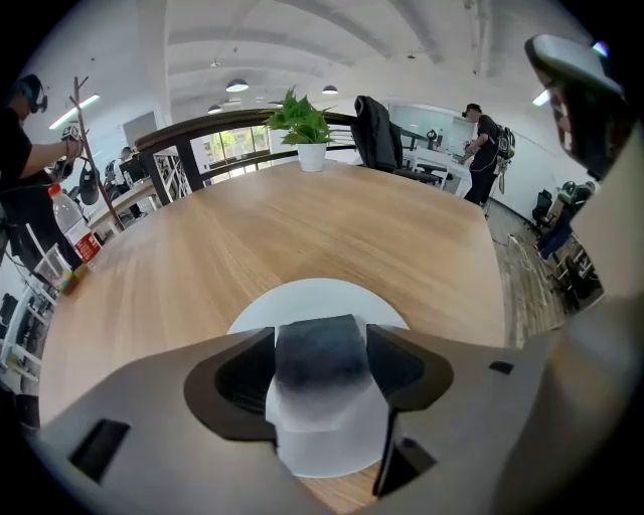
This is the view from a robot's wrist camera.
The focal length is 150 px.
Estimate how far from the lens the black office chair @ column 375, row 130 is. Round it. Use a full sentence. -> The photo places the black office chair @ column 375, row 130 at a depth of 82 cm.
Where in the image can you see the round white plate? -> column 302, row 300
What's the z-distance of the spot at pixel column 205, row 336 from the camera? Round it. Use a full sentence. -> The scene depth at the spot at pixel column 205, row 336 is 11 cm.
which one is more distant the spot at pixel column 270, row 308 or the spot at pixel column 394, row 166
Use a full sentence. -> Between the spot at pixel column 270, row 308 and the spot at pixel column 394, row 166, the object deeper in the scene is the spot at pixel column 394, row 166.
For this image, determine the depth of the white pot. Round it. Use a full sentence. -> The depth of the white pot is 46 cm.
